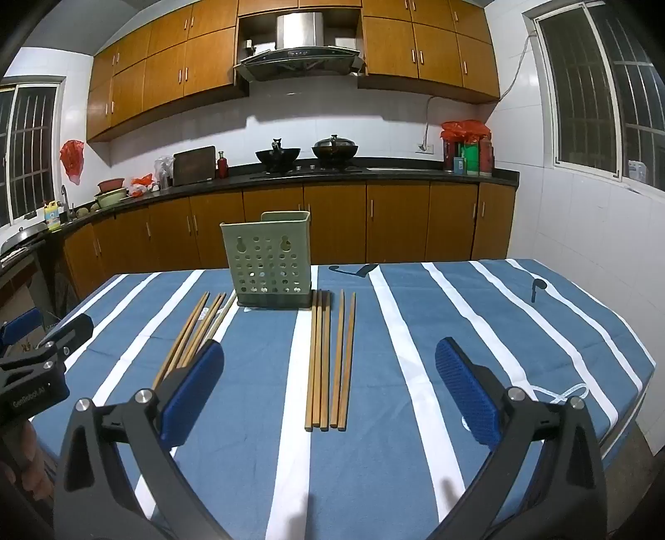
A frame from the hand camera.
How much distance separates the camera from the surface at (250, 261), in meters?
0.38 meters

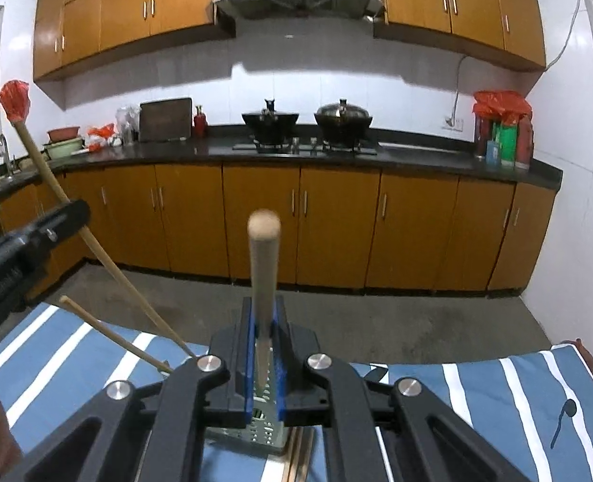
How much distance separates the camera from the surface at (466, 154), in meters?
1.63 meters

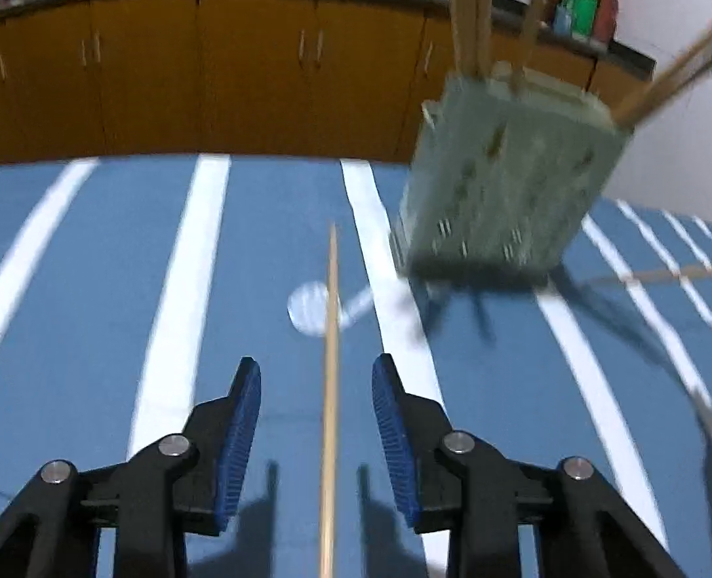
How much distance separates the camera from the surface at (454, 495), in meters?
0.07 meters

